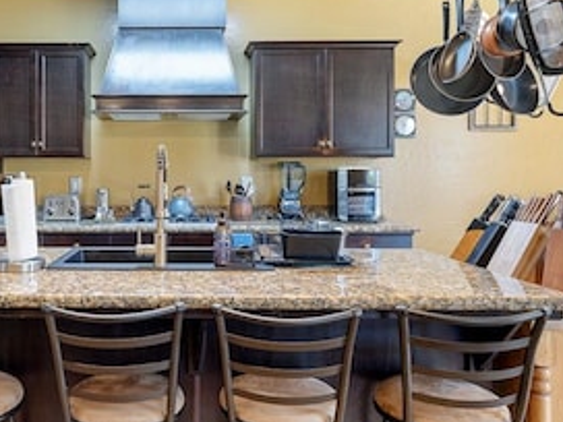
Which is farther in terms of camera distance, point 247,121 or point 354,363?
point 247,121

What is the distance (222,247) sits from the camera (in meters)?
2.42

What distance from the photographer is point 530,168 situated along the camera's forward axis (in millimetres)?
5209

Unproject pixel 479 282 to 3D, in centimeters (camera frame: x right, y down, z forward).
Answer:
(66, 24, 229)

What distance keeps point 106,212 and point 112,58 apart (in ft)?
3.90

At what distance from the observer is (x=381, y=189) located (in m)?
5.03

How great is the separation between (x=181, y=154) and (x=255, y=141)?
64 centimetres

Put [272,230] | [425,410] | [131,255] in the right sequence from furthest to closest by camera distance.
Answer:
[272,230], [131,255], [425,410]

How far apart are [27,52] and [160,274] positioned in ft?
9.46

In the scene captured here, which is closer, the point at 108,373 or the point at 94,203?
the point at 108,373

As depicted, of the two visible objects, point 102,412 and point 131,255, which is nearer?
point 102,412

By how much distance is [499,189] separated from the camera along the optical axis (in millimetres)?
5175

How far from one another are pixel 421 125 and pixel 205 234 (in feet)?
6.70

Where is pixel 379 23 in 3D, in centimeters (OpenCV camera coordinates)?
(74, -150, 494)

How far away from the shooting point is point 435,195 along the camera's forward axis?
510cm

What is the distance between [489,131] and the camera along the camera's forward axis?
5.14 meters

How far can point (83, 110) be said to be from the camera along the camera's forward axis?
14.3 ft

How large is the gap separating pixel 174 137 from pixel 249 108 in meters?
0.64

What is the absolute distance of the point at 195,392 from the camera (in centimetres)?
217

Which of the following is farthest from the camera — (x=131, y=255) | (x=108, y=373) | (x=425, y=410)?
(x=131, y=255)

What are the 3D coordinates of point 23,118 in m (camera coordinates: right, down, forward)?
(-1.96, -0.70, 4.23)

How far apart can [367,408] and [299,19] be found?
11.1 ft

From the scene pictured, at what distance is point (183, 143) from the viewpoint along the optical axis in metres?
4.74
